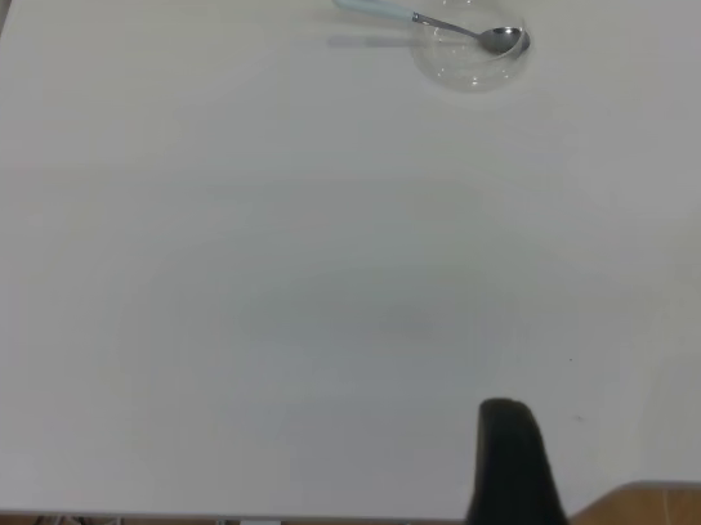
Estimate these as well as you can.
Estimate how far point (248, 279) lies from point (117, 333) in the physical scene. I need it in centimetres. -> 8.6 cm
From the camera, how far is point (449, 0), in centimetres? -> 60.9 cm
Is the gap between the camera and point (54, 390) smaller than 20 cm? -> no
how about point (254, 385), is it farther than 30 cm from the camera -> yes
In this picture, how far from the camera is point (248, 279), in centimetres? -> 50.8 cm
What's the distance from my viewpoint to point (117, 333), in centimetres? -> 49.6 cm
